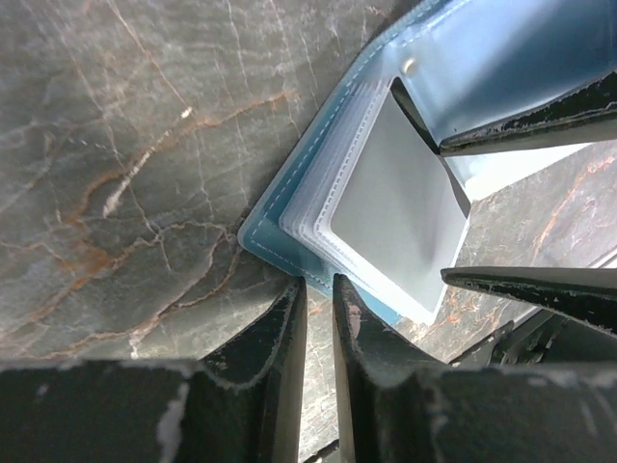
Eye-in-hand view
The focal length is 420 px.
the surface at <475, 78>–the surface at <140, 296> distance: 0.14 meters
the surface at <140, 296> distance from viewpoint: 0.11 meters
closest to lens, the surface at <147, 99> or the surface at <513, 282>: the surface at <147, 99>
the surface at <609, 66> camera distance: 0.17 meters
